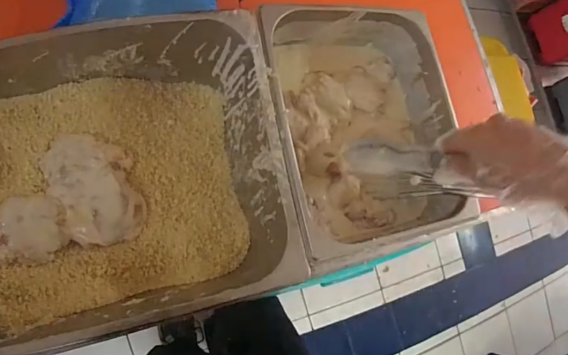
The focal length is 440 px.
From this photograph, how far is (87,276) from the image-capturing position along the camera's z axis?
1.556ft

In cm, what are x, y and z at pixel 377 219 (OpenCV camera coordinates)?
(12.9, 5.8, 58.7)

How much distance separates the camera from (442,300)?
58.52 inches

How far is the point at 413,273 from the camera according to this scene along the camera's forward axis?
1.453 metres

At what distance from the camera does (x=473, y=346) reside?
57.17 inches

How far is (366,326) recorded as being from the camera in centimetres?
138.4

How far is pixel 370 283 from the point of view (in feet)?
4.559

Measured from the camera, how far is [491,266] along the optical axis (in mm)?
1576

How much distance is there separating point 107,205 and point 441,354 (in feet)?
4.451

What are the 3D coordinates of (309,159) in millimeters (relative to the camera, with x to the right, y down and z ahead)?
(32, -22, 556)

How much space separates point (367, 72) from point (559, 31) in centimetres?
154.6

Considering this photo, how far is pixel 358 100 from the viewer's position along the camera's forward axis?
601 mm

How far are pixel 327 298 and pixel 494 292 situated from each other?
0.740 meters

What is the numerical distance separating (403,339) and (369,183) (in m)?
1.045

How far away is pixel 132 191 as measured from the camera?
51.3cm

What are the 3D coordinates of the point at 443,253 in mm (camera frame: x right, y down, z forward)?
(588, 283, 1518)
